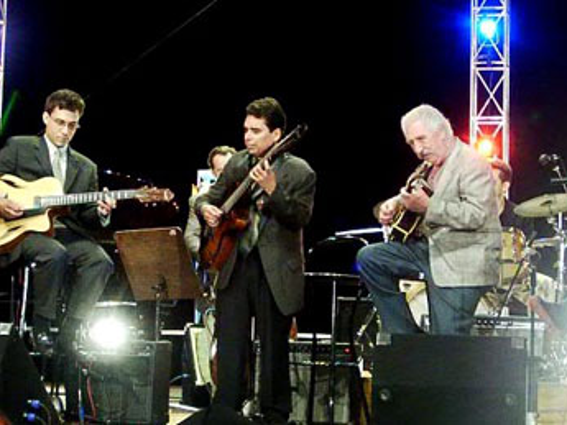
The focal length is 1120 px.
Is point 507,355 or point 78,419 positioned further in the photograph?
point 78,419

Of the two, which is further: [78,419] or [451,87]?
[451,87]

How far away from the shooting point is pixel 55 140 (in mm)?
6706

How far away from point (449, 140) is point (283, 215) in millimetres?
931

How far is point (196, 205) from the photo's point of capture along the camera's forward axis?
5.98 meters

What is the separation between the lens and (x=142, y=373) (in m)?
6.52

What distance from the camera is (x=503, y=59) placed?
12.8 m

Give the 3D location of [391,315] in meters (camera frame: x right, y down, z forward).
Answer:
(0.56, 0.53, 5.79)

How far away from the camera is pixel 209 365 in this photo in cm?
825

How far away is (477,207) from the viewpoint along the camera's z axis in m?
5.55

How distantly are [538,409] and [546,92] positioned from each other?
900 centimetres

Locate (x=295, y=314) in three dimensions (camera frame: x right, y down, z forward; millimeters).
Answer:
(60, 536, 5917)

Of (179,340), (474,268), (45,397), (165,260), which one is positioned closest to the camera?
(45,397)

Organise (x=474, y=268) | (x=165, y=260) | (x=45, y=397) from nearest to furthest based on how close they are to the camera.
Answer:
(x=45, y=397) < (x=474, y=268) < (x=165, y=260)

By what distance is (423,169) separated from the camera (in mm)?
5908

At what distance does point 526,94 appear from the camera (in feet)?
48.3

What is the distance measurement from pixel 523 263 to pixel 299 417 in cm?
207

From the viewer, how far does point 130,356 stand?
6.55 m

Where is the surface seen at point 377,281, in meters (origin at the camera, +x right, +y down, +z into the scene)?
(0.48, 0.36, 5.80)

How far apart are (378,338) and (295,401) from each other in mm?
2507

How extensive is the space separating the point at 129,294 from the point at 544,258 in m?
6.43

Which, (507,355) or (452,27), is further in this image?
(452,27)

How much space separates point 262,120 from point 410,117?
31.2 inches
